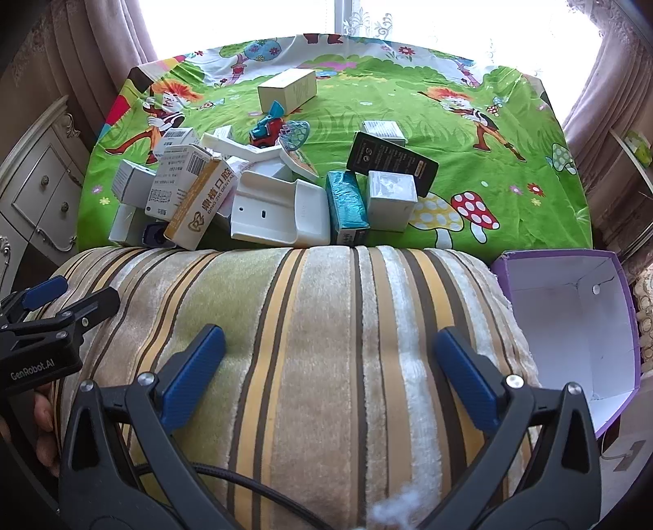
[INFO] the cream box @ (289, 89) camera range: 317 mm
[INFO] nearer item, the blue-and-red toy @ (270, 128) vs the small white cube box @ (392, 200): the small white cube box
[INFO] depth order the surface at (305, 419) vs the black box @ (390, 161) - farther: the black box @ (390, 161)
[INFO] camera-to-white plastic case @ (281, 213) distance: 223 mm
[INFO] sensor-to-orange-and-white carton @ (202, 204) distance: 185 mm
